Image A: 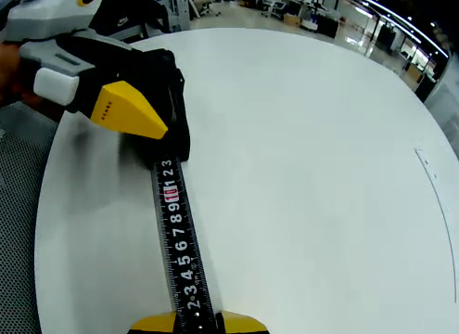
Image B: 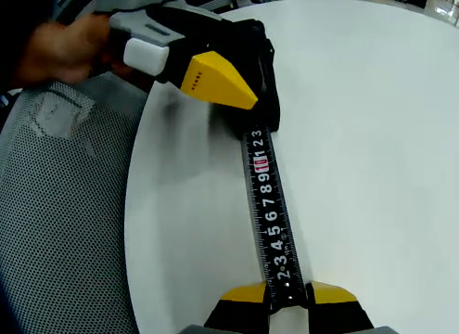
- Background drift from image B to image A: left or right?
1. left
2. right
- 1
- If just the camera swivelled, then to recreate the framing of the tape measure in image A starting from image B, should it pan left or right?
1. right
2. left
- 1
